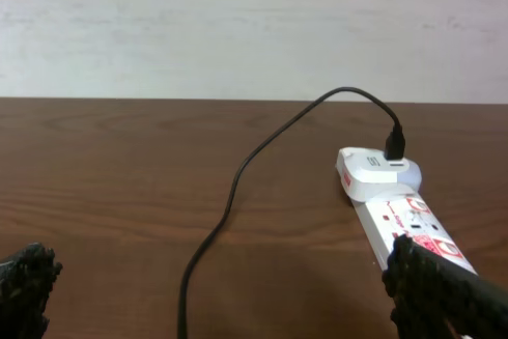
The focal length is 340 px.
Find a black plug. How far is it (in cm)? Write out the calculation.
Location: (394, 151)
Endpoints: (394, 125), (394, 160)
Apparent size = 160 - 125 = 35 px
Real size ≈ 3.4 cm
Depth = focal length * real size / apparent size = 340 * 3.4 / 35 = 33.0 cm
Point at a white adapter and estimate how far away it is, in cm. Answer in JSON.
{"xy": [379, 181], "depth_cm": 32.0}
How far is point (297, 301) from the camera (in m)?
0.266
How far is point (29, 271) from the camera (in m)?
0.082
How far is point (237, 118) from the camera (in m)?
0.546
